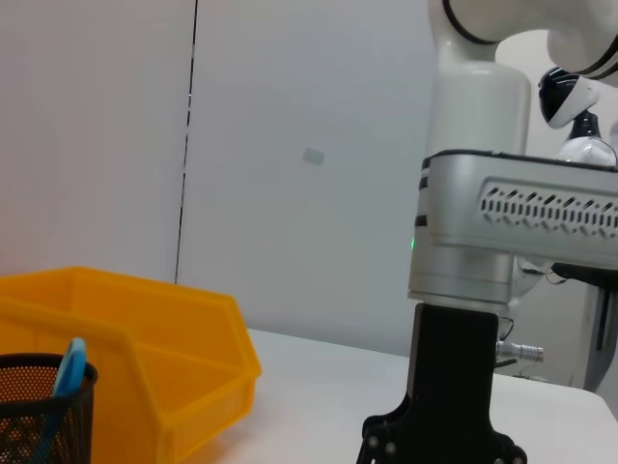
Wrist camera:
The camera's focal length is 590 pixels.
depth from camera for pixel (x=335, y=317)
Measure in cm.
86.4
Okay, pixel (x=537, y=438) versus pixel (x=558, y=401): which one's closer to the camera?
pixel (x=537, y=438)
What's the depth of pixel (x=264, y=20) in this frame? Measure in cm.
84.2
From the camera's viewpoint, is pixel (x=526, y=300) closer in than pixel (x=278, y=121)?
no
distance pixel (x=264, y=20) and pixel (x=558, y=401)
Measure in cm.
62.7
